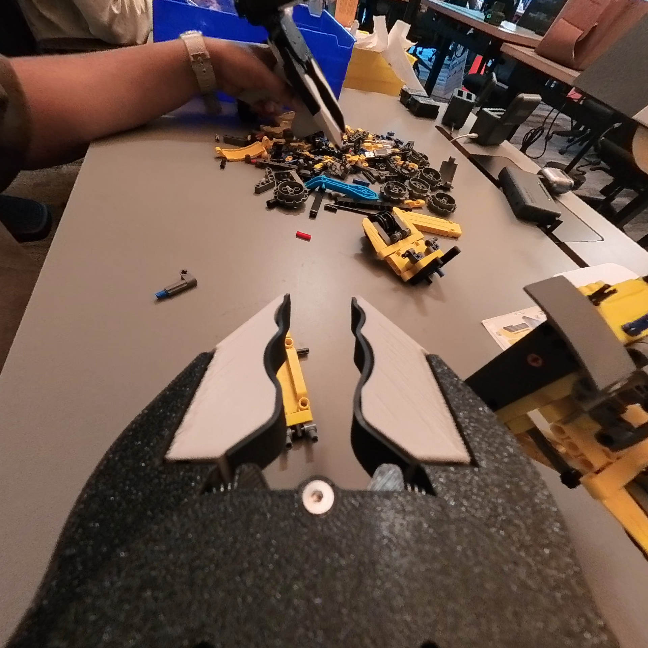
Can you measure the surface at (622, 211) to the surface at (488, 319)? In centimetres, please. Digits only. Answer: 197.2
farther from camera: the surface at (293, 313) than the surface at (622, 211)? (Y/N) Answer: N
What's the range from the camera to the surface at (488, 319)? In centimetres, please. Digits only. Answer: 27.1
Work out how far the surface at (387, 189) is from the camera's viewpoint. In centimetres, please. Digits only. Answer: 35.4
Please compute the straight-line distance between the surface at (293, 313) and the surface at (473, 488). In centimetres, please. Digits only. Answer: 19.0
How much extra depth does the surface at (553, 95) have over the surface at (386, 80)? In centimetres, please. Digits only. Answer: 85.7
How far away from the viewer does the surface at (473, 488) sit? In centimetres, please. Digits only. Answer: 5.7
Give an estimate of the distance between the surface at (387, 189) and the surface at (553, 95). In centimetres, please. Digits only. Answer: 199.7
